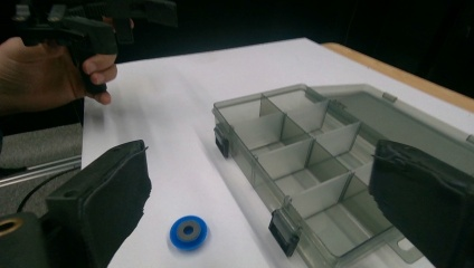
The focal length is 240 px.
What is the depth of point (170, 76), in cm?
42.9
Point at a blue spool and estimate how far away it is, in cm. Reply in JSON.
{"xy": [188, 231], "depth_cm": 19.3}
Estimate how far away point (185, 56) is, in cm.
50.6
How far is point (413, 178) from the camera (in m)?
0.07
